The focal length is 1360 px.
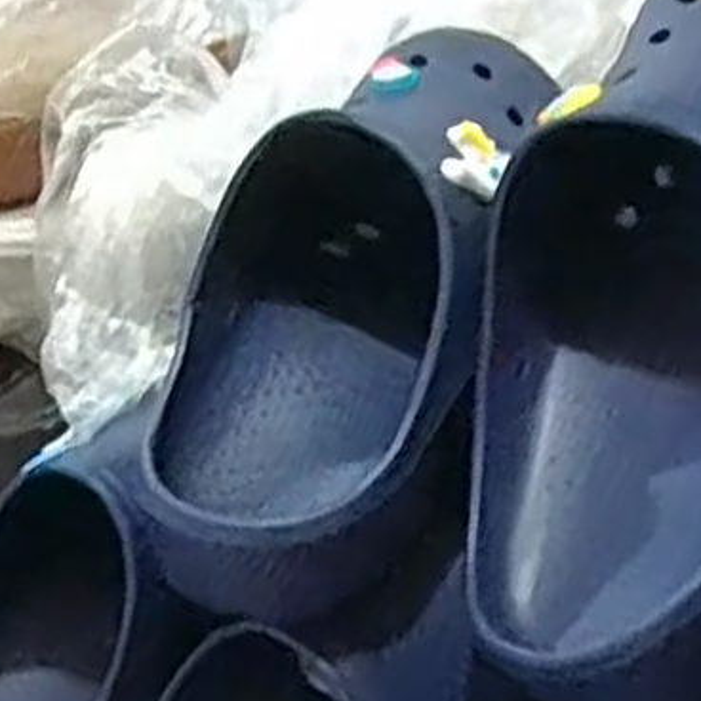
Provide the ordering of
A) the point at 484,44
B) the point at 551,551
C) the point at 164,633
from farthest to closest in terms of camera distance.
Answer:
1. the point at 484,44
2. the point at 164,633
3. the point at 551,551

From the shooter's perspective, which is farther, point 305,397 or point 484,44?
point 484,44

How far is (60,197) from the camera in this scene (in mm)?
558

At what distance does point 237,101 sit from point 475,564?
234 mm

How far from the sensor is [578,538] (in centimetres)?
41.5

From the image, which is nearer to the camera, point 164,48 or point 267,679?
point 267,679

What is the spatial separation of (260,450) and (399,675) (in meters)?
0.084

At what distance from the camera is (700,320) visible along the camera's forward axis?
1.481 feet

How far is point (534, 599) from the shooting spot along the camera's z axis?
1.321ft

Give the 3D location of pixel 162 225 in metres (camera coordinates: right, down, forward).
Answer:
(-0.073, -0.048, 0.524)

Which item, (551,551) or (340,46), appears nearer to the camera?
(551,551)

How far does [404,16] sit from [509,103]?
74 millimetres

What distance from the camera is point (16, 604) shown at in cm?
52.7

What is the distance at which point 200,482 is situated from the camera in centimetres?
42.6

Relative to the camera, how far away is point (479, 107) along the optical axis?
0.507 metres

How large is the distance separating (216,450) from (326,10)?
0.755 feet

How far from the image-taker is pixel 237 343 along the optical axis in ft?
1.518

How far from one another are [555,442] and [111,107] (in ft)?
0.793

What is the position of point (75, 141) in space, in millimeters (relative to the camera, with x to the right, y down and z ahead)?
(-113, -86, 554)

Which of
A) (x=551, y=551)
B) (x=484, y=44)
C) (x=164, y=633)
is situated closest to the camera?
(x=551, y=551)

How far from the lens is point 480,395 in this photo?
43.6 centimetres

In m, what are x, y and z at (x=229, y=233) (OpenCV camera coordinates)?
(-0.041, -0.040, 0.461)

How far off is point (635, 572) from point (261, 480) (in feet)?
0.381
